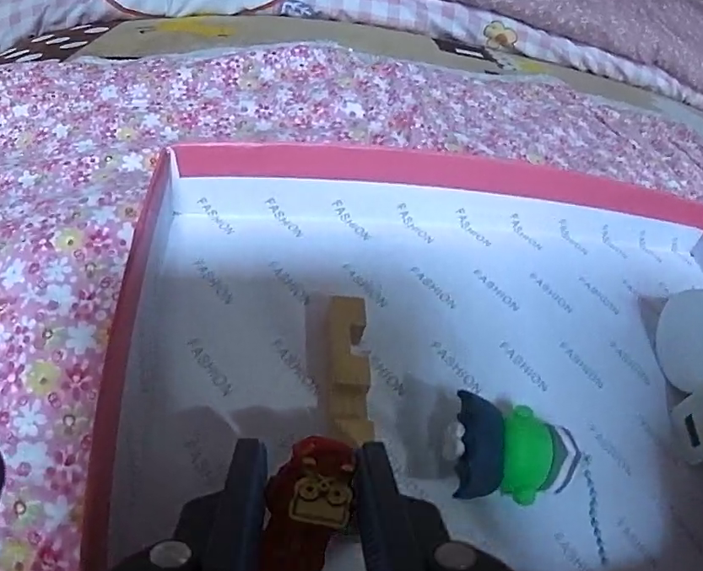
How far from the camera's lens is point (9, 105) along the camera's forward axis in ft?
0.926

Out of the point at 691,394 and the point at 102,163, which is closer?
the point at 691,394

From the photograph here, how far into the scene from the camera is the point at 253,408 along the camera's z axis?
14.6 cm

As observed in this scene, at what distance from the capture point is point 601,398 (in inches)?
6.76

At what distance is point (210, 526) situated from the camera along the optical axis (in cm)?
8.4

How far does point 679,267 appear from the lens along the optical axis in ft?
0.783

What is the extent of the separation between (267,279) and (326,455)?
77mm

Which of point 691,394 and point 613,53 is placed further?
point 613,53

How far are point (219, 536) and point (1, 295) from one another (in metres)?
0.142

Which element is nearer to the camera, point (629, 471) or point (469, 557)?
point (469, 557)

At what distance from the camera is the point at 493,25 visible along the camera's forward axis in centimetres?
62.1

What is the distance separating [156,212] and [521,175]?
0.488 feet

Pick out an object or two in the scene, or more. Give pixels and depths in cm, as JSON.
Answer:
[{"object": "wooden block", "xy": [343, 367], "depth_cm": 14.9}, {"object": "green-and-blue figure keychain", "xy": [504, 447], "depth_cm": 13.2}, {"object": "red flat charm", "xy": [314, 510], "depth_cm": 11.4}, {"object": "pink-rimmed box", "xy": [435, 165], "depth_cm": 20.4}]

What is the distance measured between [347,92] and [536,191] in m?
0.162

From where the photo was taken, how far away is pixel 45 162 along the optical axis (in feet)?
0.760

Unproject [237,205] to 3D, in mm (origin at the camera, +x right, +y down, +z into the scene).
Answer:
(-44, -32, 198)

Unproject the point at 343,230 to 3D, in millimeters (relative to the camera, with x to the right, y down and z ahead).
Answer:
(-3, -22, 205)

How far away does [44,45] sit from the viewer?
18.31 inches
